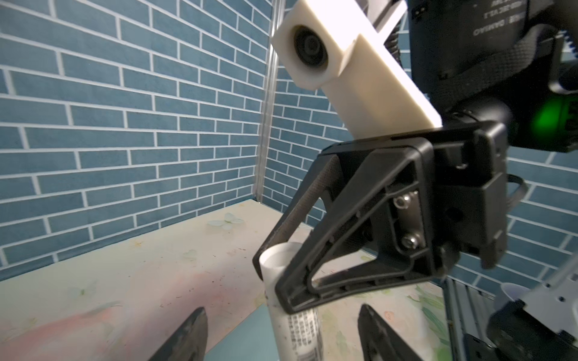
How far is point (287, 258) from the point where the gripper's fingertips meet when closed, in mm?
24

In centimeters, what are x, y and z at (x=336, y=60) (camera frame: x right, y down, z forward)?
(2.4, -5.5, 8.7)

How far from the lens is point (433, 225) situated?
3.94 inches

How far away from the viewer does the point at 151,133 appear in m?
0.512

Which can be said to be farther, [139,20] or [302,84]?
[139,20]

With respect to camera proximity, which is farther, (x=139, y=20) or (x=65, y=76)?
(x=139, y=20)

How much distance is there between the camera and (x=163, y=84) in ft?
1.640

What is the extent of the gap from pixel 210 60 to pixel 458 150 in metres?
0.662

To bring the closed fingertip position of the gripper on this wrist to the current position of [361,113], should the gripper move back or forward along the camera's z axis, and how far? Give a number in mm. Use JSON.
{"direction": "forward", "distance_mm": 20}

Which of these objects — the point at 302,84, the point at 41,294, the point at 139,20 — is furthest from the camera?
the point at 139,20

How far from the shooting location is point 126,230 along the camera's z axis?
53.7 cm

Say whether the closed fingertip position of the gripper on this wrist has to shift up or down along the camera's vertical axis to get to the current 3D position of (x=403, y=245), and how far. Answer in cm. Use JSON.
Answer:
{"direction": "up", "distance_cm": 2.8}

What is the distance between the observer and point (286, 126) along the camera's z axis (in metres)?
0.785

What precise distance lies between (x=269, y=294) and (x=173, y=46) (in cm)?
61.0

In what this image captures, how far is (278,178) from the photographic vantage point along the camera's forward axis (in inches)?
34.09

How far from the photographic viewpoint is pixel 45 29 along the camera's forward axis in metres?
0.338

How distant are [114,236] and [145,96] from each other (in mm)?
336

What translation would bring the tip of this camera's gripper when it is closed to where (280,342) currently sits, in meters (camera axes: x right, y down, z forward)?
(0.000, 0.017, 0.008)

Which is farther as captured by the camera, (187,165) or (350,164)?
(187,165)

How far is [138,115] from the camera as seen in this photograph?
1.567ft

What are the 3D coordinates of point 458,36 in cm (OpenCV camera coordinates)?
(10.6, -9.1, 12.2)

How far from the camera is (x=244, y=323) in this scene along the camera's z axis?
1.207 ft

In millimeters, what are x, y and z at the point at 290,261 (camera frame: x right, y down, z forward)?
(4, 27, 92)

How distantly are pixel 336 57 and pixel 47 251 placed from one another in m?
0.636

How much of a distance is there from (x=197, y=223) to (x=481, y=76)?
2.174ft

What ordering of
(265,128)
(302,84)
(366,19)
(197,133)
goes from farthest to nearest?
(265,128) → (197,133) → (302,84) → (366,19)

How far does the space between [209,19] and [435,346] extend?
876 millimetres
